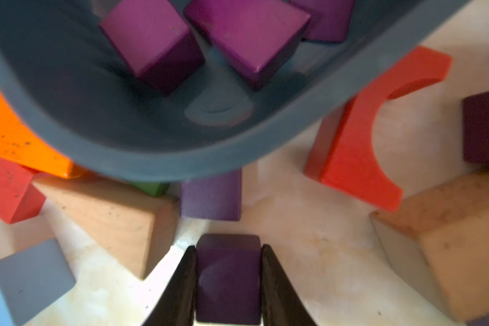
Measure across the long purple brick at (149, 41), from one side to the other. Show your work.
Physical span ≈ 2.9 cm
Opposite edges: (125, 61), (181, 16)
Span in the image = √((181 - 125)² + (61 - 16)²) = 72 px
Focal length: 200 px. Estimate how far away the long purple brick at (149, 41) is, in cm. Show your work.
Depth = focal length · physical span / span in the image = 200 · 2.9 / 72 = 8.1 cm
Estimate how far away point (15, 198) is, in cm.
10.3
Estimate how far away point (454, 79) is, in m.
0.097
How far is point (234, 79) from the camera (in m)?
0.107
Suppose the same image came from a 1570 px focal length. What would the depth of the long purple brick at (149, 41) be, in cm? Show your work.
Depth = focal length · physical span / span in the image = 1570 · 2.9 / 72 = 63.2 cm
